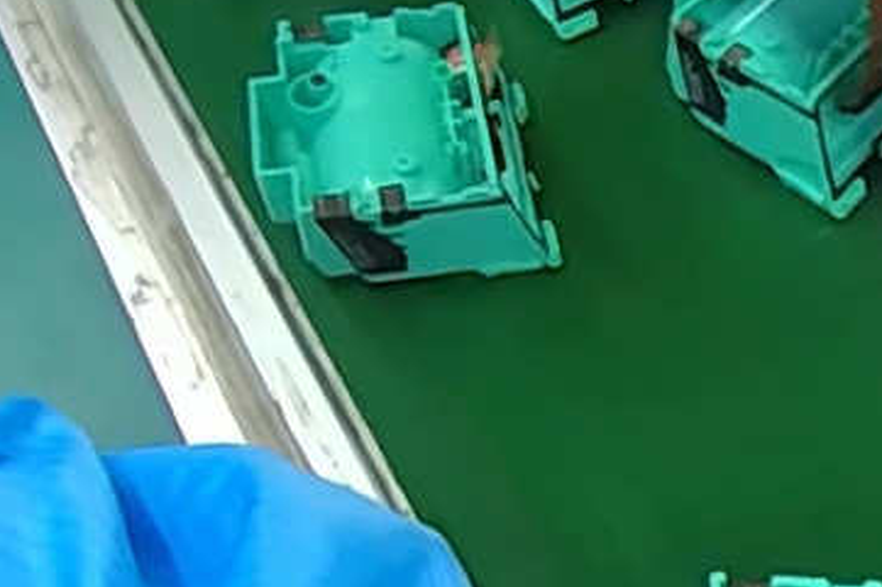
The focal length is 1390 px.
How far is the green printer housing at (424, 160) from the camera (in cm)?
40.3
